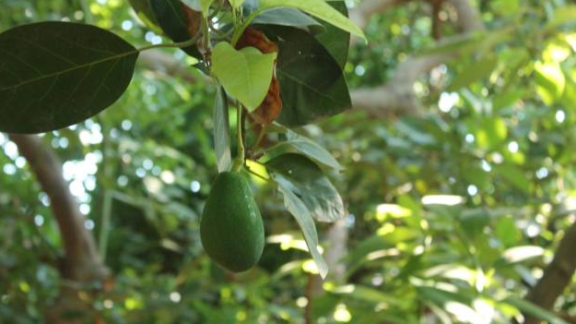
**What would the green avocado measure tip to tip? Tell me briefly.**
Somewhere around 83mm.

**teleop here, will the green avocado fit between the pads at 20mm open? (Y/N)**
N

